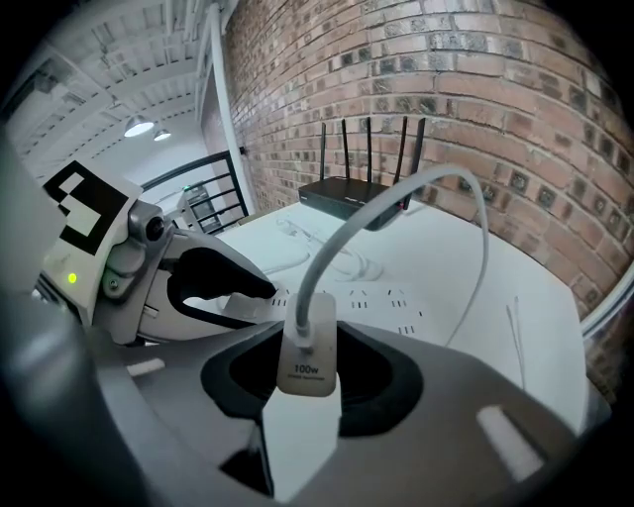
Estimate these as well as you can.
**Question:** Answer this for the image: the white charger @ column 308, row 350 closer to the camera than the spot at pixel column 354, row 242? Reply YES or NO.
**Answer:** YES

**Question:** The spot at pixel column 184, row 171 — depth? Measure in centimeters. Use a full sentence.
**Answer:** The estimated depth of the spot at pixel column 184, row 171 from the camera is 102.0 centimeters.

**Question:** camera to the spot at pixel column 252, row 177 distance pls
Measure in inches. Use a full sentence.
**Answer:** The spot at pixel column 252, row 177 appears at a camera distance of 56.8 inches.

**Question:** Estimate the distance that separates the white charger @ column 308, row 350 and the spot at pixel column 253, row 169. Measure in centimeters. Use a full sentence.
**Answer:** As the crow flies, the white charger @ column 308, row 350 to the spot at pixel column 253, row 169 is 162.5 centimeters.

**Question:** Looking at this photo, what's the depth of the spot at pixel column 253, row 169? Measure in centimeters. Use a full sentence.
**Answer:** The spot at pixel column 253, row 169 lies at roughly 131.9 centimeters from the camera.

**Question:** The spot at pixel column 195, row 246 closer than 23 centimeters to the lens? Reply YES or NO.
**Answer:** YES

